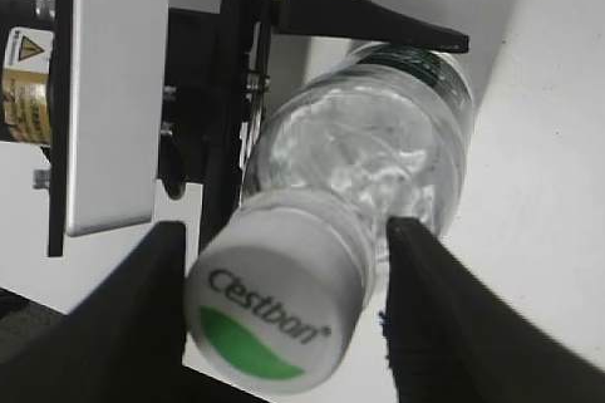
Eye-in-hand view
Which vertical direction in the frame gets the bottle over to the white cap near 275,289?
Down.
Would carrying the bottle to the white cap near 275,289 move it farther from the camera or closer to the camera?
Closer.
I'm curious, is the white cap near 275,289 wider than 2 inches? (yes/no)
No.
